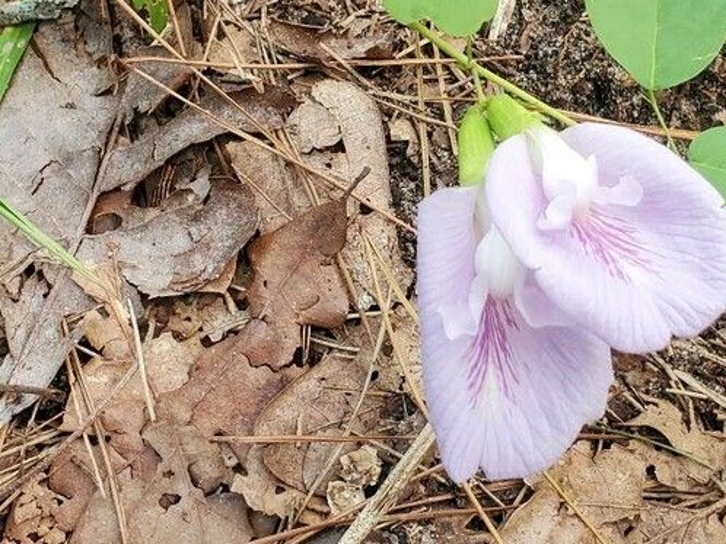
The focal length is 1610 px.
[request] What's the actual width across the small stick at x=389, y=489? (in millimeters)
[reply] Probably around 4 millimeters.
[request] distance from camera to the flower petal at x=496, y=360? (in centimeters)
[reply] 26.8 centimeters from the camera.
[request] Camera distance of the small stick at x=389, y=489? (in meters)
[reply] About 0.342 meters from the camera.
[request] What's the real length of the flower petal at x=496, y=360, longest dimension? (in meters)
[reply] It measures roughly 0.048 meters.
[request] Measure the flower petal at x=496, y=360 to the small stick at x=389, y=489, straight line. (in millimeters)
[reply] Around 86 millimeters, point to point.
